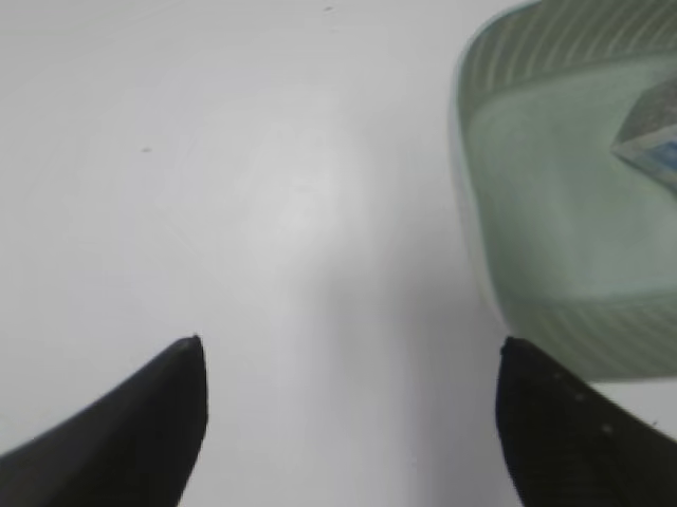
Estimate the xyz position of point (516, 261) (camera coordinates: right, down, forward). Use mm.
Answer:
(97, 14, 283)

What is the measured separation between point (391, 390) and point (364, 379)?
0.017 m

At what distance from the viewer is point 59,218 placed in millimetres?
295

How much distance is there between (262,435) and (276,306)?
7.5 centimetres

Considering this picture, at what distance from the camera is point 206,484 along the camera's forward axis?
0.304 m

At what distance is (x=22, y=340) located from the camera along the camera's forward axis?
302mm

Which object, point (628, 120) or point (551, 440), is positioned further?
point (628, 120)

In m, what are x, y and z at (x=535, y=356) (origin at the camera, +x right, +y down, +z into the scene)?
(0.040, 0.024, 0.106)

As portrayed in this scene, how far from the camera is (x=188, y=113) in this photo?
28.7 centimetres

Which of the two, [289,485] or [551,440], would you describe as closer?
[551,440]

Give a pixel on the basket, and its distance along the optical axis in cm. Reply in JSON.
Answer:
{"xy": [497, 243], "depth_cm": 28.3}

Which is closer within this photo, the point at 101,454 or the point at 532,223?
the point at 101,454

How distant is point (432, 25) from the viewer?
277 millimetres

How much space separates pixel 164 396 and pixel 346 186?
0.661 ft

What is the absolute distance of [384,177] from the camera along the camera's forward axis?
0.285m

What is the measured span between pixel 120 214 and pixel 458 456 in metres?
0.235

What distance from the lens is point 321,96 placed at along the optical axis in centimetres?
28.3

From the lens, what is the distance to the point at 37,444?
0.077 metres

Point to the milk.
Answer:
(653, 136)
